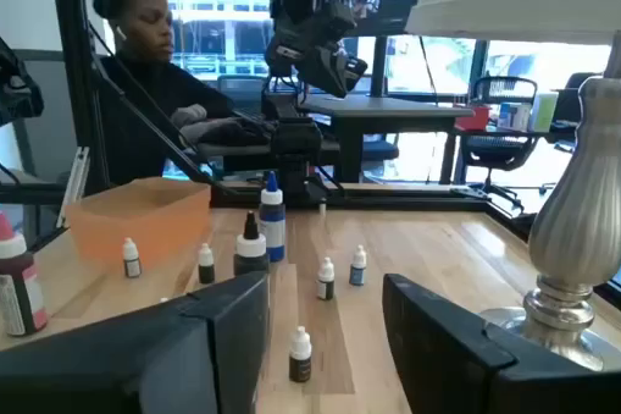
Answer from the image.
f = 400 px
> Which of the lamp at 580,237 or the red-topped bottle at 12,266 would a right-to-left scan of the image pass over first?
The lamp.
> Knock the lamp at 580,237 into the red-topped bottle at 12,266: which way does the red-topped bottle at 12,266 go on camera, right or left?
Left.
